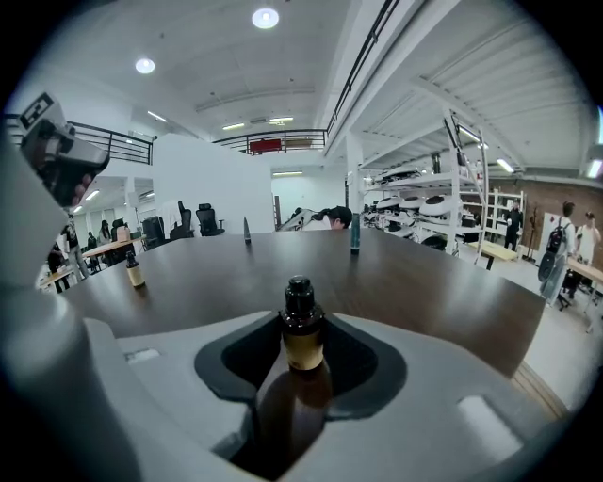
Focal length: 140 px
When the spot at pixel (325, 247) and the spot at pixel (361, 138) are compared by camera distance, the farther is the spot at pixel (361, 138).
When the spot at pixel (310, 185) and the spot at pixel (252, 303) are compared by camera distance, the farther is the spot at pixel (310, 185).
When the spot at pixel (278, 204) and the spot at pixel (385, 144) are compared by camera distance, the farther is the spot at pixel (278, 204).
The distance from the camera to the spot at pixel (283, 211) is 5.93 m.
